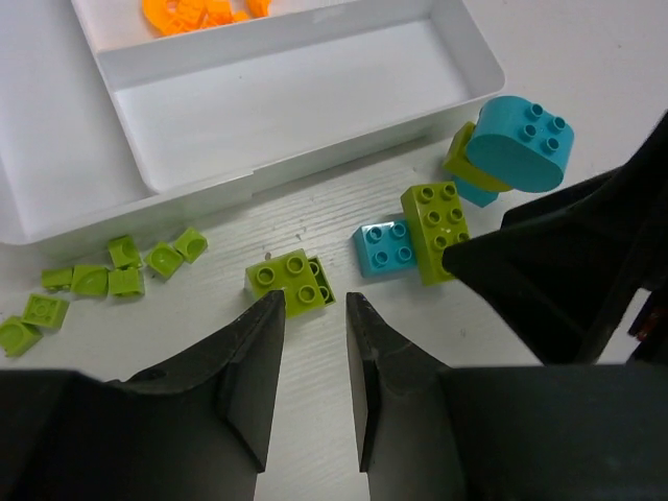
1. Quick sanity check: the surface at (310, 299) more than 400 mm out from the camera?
No.
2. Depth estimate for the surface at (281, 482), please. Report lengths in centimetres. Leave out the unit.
23.6
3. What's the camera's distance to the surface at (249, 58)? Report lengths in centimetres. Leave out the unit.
29.3
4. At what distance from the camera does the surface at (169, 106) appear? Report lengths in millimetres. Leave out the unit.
271
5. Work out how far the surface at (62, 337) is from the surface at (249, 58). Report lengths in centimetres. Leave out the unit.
22.0
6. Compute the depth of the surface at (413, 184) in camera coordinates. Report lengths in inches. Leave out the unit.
11.9
